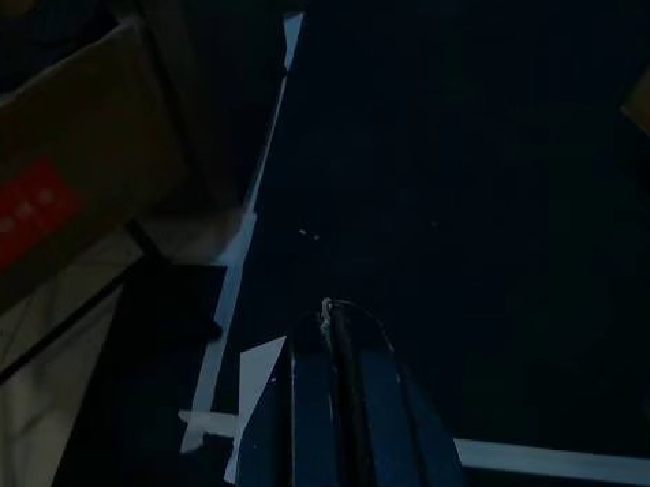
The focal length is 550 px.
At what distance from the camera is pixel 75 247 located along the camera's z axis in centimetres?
49.0

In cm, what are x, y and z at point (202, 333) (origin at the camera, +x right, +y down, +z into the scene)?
(-19.7, 14.5, 87.6)

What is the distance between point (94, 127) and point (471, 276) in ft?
2.090

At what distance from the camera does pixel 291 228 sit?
986 millimetres

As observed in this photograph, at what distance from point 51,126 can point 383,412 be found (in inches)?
16.39

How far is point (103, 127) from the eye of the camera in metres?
0.447

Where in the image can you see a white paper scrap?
[256,390]

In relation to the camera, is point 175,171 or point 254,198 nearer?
point 175,171

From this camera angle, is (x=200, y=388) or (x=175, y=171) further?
(x=200, y=388)

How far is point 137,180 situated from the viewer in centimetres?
50.8

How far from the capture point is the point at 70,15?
16.42 inches

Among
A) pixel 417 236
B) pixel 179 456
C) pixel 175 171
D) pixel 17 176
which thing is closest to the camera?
pixel 17 176

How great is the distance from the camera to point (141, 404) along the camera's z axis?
0.810 m

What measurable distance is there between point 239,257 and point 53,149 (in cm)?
54.8

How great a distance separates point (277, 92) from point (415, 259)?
1.726 feet

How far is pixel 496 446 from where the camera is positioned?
73.8 cm

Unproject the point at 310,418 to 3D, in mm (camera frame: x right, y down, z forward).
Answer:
(-2, 23, 73)

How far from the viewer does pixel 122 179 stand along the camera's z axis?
49.2 cm
